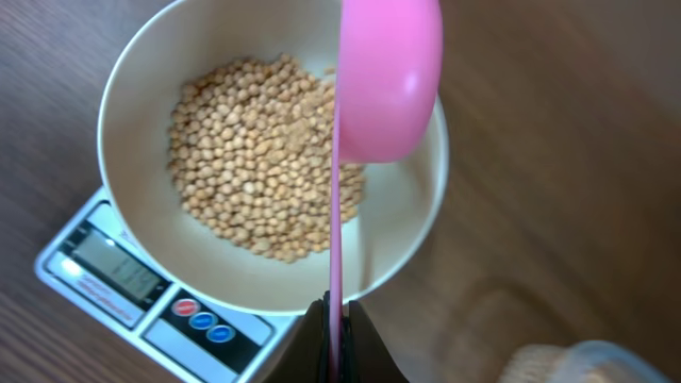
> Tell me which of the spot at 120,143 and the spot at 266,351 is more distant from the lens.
The spot at 266,351
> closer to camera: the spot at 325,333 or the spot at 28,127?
The spot at 325,333
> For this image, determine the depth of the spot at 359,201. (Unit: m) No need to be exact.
0.24 meters
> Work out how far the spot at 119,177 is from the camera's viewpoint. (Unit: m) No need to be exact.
0.16 meters
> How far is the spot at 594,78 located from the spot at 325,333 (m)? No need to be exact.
0.43 meters
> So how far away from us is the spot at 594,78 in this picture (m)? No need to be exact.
0.37 meters
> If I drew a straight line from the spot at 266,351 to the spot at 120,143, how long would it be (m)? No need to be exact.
0.16 meters
